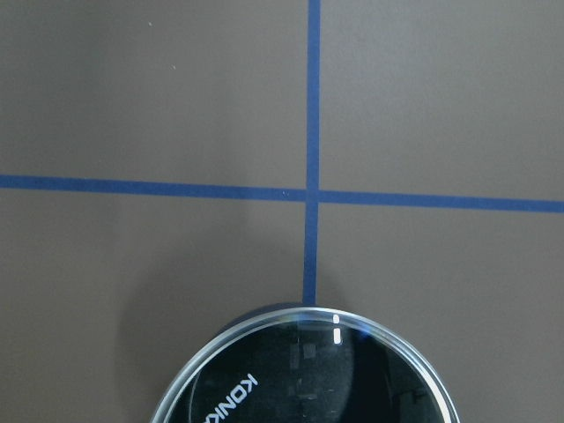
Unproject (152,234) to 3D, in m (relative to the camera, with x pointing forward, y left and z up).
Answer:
(0.306, 0.096, -0.016)

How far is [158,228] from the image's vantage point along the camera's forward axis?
1.005 feet

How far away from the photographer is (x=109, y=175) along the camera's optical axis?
30.6 cm

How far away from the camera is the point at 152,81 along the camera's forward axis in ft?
1.03

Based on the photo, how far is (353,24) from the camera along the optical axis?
13.06 inches

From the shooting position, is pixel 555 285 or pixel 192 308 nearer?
pixel 192 308

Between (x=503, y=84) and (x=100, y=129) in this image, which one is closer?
(x=100, y=129)

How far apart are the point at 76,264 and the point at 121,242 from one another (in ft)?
0.12

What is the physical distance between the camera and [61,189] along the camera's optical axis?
302mm

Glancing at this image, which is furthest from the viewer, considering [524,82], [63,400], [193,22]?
[524,82]

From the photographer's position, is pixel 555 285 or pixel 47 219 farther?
pixel 555 285

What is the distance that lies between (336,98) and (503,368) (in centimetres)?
25.1

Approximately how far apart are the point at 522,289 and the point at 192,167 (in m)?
0.28

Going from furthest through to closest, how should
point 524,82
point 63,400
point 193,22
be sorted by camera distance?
point 524,82, point 193,22, point 63,400

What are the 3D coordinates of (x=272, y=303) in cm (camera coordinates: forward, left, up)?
(30.9, 0.7, -6.8)

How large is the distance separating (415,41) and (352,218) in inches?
6.11

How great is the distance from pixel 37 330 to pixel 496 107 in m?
0.40

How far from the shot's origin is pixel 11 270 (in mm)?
295

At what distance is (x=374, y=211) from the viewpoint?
0.32 m

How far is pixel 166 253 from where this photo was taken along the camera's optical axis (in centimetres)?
30.5

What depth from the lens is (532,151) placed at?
0.34 meters

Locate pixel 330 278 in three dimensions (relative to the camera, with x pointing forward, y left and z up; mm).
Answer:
(314, -38, -50)
